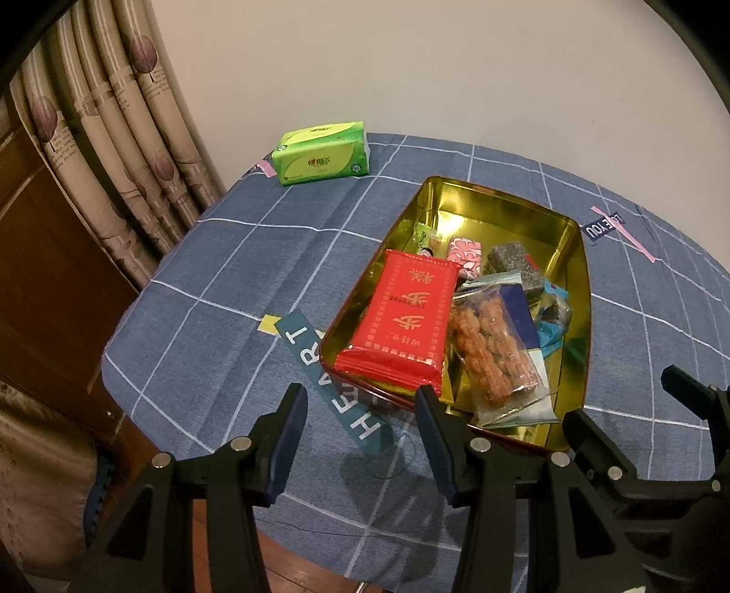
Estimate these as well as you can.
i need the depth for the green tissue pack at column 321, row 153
33.8cm

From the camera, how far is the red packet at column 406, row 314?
17.2cm

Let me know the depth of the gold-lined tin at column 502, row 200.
25.3cm

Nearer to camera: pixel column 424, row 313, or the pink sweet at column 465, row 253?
pixel column 424, row 313

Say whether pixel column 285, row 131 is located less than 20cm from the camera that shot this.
no

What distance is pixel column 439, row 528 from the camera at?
14.0cm

